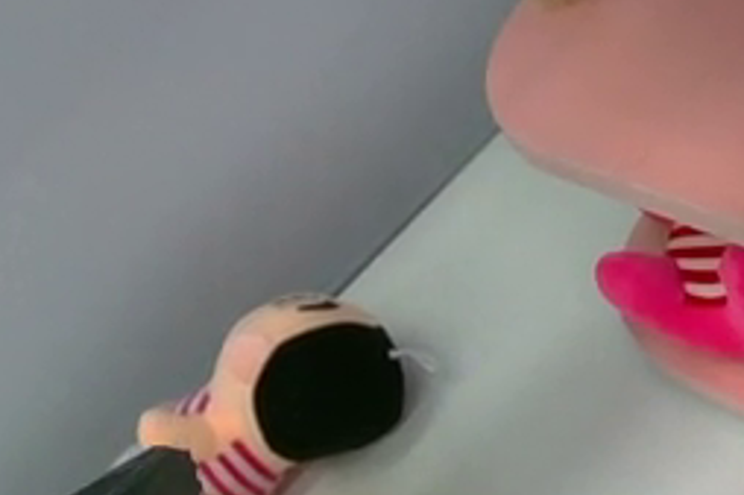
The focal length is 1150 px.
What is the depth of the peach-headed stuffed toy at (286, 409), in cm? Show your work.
Actual size ~ 8.7 cm
Opposite edges: (224, 345), (330, 455)
Size in the image = sqrt((330 - 224)**2 + (455 - 345)**2) = 153 px
Depth = focal length * actual size / size in the image = 1150 * 8.7 / 153 = 65.4 cm
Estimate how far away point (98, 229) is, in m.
0.756
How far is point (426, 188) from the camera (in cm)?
88.6
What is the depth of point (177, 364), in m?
0.827
